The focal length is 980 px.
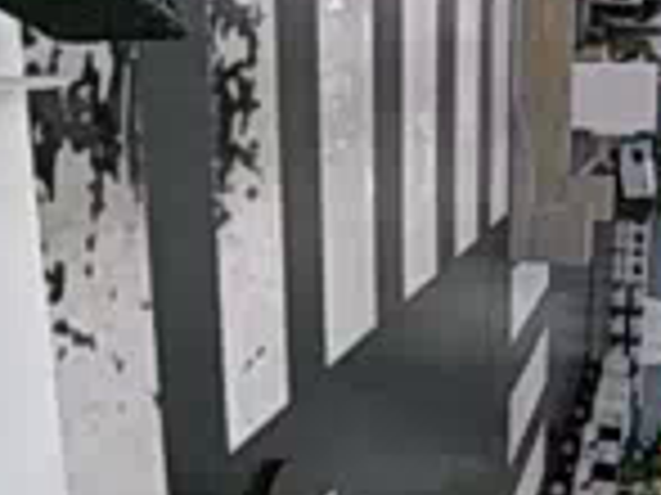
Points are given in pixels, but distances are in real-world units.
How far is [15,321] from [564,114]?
7.18 m

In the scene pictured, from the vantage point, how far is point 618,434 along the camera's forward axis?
10152 mm

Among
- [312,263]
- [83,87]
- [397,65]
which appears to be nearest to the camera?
[83,87]

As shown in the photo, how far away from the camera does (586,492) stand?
916.0 centimetres

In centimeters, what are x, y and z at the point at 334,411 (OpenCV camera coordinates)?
(3.0, 58.2, 349.5)

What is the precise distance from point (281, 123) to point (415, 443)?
2140mm

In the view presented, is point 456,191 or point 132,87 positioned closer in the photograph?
point 132,87

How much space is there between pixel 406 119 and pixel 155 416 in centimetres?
212.2

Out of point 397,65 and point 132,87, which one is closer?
point 132,87

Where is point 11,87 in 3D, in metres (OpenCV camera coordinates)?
(-0.191, -0.098, 0.657)

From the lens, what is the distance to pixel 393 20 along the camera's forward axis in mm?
3885

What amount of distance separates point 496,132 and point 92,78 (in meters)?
4.26

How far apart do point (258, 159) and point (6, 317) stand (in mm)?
2171

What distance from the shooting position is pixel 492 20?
18.569 ft

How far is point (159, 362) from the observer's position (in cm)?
237.1

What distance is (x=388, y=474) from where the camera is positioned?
13.715ft

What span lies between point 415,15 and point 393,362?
1.47 meters

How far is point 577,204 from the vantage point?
689.4 cm

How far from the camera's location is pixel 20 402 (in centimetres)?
67.6

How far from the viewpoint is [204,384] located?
8.457 feet

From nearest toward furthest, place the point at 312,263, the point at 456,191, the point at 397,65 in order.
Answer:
1. the point at 312,263
2. the point at 397,65
3. the point at 456,191

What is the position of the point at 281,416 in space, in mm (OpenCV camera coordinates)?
(-136, 520, 3065)
